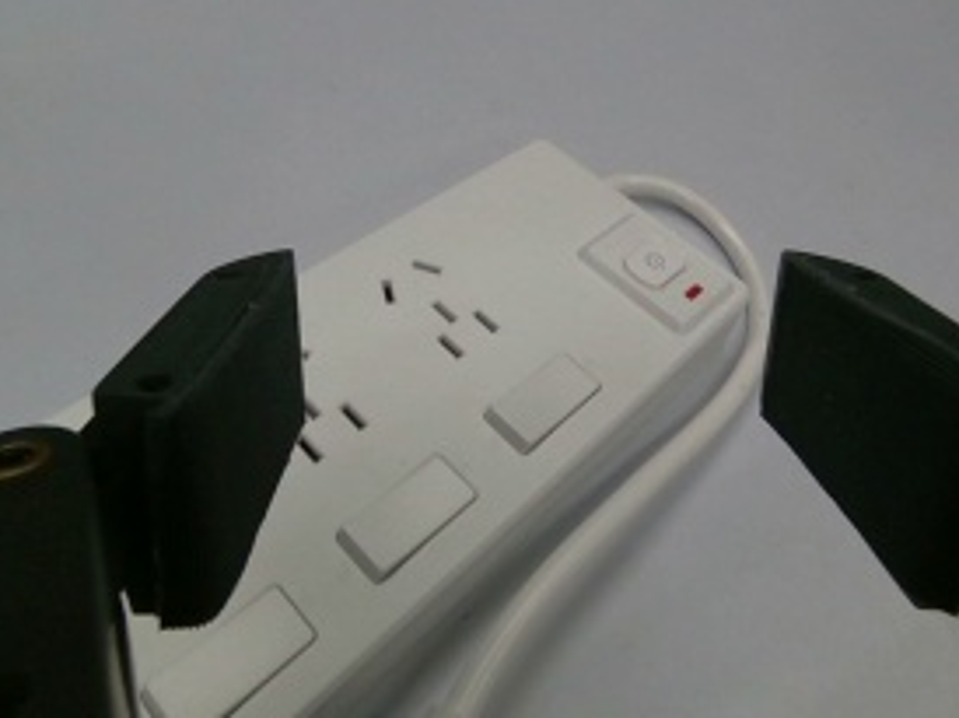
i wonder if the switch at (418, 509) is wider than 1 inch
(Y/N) N
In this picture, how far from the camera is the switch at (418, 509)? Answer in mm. 166 millimeters
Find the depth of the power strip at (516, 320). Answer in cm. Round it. 20 centimeters
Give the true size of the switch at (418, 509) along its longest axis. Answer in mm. 28 millimeters
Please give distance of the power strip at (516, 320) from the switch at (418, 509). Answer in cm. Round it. 6 centimeters
